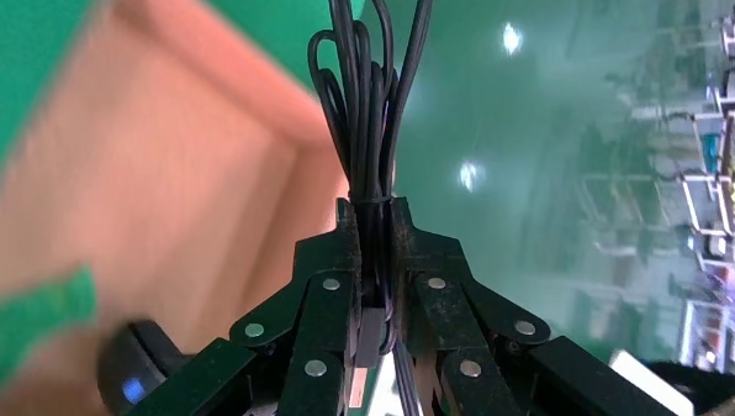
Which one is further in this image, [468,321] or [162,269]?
[162,269]

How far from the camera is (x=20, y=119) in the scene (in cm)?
30.3

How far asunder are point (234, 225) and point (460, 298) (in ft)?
1.178

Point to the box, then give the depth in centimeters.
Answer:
(179, 189), 40.1 centimeters

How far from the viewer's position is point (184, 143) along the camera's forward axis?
0.401 m

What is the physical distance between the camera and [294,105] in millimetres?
440

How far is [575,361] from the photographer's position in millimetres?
93

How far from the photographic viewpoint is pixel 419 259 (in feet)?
0.404

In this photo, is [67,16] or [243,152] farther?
[243,152]

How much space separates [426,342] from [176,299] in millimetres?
345

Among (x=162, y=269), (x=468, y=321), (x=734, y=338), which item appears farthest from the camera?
(x=734, y=338)

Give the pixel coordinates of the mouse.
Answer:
(133,366)

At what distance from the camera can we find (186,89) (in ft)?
1.307

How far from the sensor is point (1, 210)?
1.000 feet

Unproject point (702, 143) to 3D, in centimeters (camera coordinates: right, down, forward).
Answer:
(256.2, -49.3, 425.3)

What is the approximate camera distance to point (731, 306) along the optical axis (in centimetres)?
405.5

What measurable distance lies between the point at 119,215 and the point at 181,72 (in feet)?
0.381

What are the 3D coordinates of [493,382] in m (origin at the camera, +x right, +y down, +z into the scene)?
(0.019, 0.027, 0.085)
